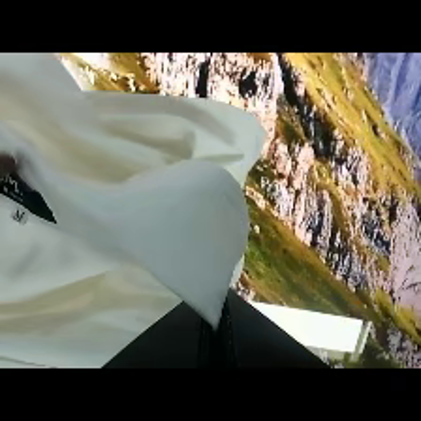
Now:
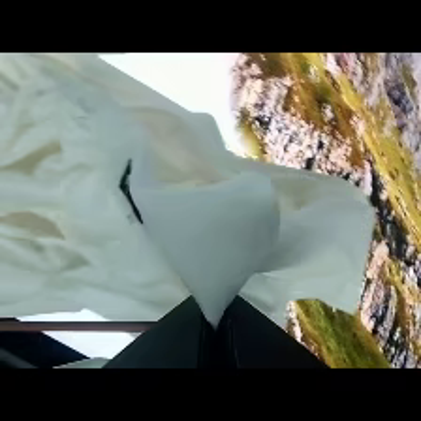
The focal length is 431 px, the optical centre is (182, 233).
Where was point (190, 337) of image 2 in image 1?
on the gripper
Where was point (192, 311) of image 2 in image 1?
on the gripper
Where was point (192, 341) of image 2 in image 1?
on the gripper
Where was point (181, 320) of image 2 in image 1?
on the gripper
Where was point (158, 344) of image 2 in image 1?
on the gripper
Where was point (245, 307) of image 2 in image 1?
on the gripper
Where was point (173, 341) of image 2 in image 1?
on the gripper
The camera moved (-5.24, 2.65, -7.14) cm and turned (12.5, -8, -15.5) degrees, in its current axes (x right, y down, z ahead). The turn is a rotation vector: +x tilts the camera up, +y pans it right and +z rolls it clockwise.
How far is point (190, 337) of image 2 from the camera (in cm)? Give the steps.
Match in image 1: it moves with the camera, so can't triangulate
Depth: about 11.8 cm
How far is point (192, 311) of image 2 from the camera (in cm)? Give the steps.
Match in image 1: it moves with the camera, so can't triangulate
Depth: about 13.8 cm
